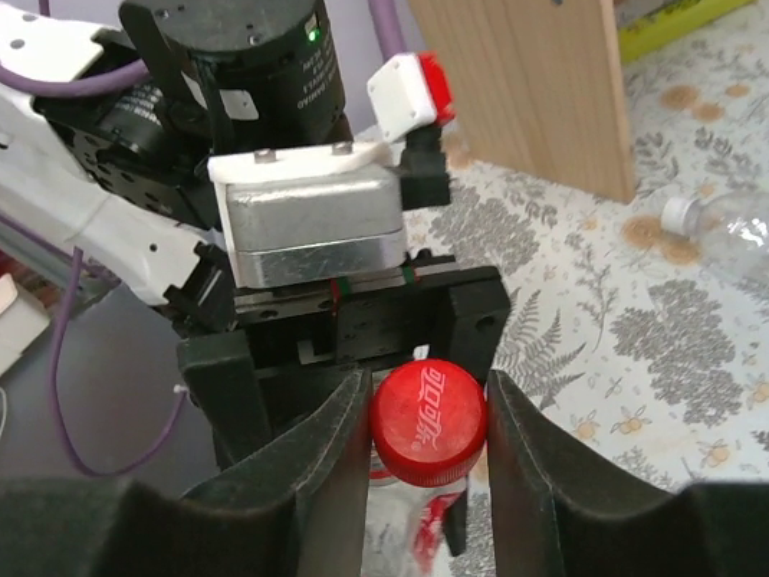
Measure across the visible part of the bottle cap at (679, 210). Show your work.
Real size ~ 3.0 cm
Edges: (675, 233), (682, 197)
Size in pixels = sqrt((682 - 675)**2 + (233 - 197)**2) = 37 px
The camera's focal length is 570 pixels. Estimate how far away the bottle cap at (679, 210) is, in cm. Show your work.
Distance = focal length * real size / size in pixels = 570 * 3.0 / 37 = 46.2 cm
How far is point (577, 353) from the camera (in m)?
0.48
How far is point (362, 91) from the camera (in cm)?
76.1
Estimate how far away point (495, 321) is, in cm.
20.2
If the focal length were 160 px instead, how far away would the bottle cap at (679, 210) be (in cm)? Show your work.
Distance = focal length * real size / size in pixels = 160 * 3.0 / 37 = 13.0 cm
